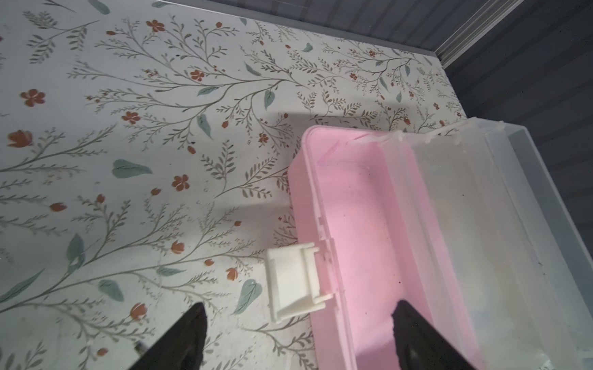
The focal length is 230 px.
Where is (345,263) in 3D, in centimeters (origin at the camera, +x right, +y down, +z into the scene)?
(5.9, 8.9, 27.6)

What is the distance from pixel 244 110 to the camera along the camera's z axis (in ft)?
0.966

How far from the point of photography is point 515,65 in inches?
19.46

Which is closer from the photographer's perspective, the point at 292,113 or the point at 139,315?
the point at 139,315

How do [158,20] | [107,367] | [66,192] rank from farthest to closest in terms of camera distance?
[158,20] > [66,192] > [107,367]

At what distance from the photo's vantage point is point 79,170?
0.677 feet

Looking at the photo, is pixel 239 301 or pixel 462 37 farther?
pixel 462 37

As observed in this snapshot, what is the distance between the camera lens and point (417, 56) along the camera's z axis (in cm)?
52.3

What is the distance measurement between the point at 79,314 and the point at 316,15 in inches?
19.97

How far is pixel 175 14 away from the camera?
30.0 cm

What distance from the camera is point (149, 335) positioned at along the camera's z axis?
189mm

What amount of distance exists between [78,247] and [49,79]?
15.6cm

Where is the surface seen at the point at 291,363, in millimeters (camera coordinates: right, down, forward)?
(-4, 161, 221)

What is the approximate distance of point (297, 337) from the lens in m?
0.230

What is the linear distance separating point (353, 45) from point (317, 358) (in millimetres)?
470

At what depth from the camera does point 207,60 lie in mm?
297

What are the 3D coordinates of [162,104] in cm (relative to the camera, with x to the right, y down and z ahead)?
(-14.8, -8.4, 25.5)

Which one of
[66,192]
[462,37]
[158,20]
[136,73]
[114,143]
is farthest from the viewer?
[462,37]

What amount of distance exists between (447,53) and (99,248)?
789 millimetres

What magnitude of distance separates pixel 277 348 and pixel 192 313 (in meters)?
0.170

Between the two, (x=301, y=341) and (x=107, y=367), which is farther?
(x=301, y=341)

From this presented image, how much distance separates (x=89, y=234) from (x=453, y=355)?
0.254m

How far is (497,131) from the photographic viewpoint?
0.272 meters
